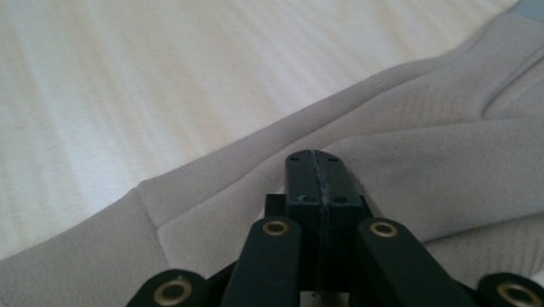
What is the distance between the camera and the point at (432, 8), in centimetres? About 14.4 centimetres.
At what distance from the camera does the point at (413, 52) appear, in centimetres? About 13.6 centimetres.
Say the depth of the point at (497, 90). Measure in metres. About 0.112 metres.
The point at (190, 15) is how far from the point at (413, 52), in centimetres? About 10.1 centimetres.
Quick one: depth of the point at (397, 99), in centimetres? About 11.3 centimetres.
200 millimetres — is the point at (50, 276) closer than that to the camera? Yes.
